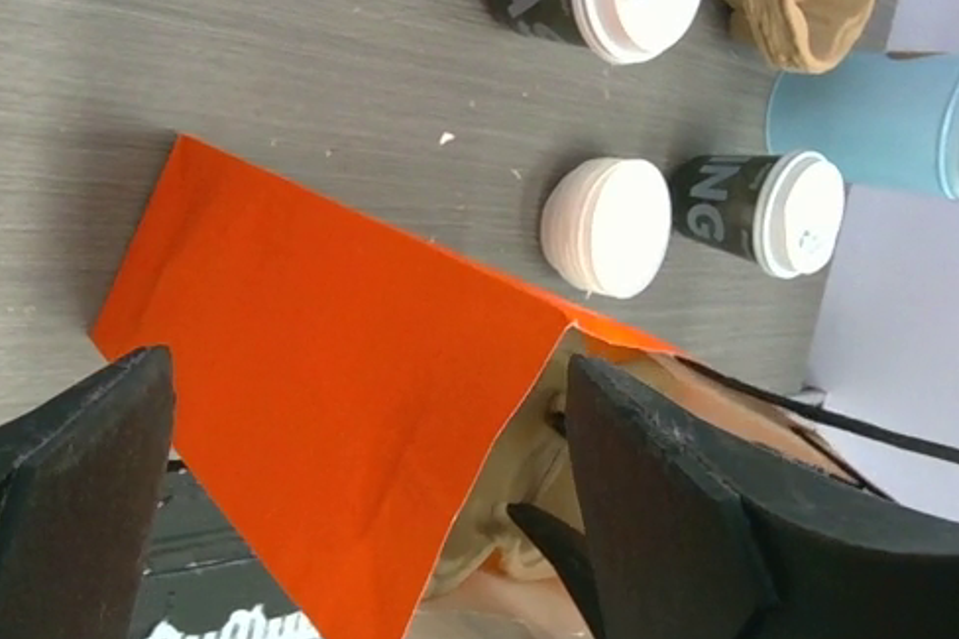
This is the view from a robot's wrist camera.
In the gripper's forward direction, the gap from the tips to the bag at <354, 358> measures 6.4 centimetres.
